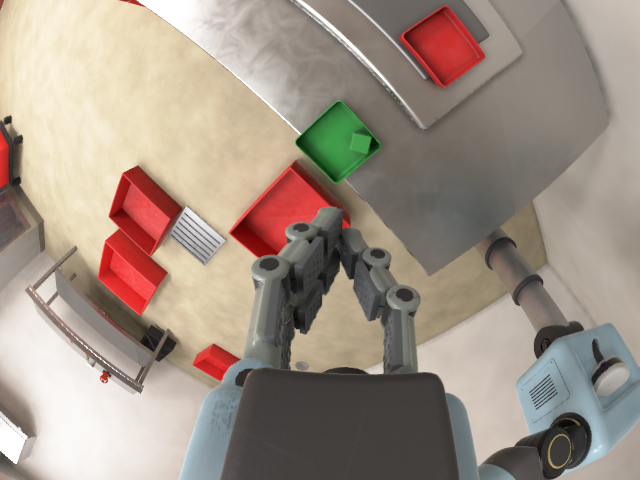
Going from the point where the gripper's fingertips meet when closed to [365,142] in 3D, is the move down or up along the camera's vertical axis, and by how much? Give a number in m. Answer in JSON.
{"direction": "up", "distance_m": 0.196}

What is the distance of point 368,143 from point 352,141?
1.26 inches

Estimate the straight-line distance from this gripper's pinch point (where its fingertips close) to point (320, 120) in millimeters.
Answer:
406

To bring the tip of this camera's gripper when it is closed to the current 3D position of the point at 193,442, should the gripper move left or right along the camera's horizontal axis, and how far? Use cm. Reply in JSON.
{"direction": "left", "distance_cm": 3.9}

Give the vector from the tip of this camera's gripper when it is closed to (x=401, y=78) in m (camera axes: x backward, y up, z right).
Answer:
(-0.247, 0.315, 0.146)

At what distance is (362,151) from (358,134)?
1.41 inches

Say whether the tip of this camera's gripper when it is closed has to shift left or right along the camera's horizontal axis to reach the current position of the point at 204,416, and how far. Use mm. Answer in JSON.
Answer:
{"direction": "left", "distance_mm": 37}

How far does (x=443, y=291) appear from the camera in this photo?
6.157ft

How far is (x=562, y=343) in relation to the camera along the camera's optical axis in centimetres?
30.8

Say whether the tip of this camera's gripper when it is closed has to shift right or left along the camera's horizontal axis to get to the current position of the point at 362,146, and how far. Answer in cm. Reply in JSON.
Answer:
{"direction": "right", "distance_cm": 7.3}

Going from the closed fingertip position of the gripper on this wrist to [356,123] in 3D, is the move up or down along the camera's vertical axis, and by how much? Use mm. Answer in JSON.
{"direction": "up", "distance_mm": 241}

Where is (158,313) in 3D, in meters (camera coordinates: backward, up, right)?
(-2.388, -0.855, -1.878)

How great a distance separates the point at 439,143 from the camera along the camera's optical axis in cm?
47.0

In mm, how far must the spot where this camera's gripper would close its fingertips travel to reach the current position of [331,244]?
18

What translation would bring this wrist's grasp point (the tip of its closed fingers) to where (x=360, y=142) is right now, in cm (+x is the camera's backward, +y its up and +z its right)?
(-31.6, 19.6, 6.9)

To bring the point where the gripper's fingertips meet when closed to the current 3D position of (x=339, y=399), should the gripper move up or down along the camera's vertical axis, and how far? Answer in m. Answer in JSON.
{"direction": "down", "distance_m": 0.018}

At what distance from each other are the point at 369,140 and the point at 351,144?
0.037 m

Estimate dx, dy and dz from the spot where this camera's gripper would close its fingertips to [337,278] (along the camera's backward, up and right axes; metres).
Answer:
(-1.722, -0.287, 0.121)

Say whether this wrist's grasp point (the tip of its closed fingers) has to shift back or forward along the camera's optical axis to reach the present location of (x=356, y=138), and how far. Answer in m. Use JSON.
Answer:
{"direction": "forward", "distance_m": 0.312}

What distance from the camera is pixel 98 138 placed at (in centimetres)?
133.6
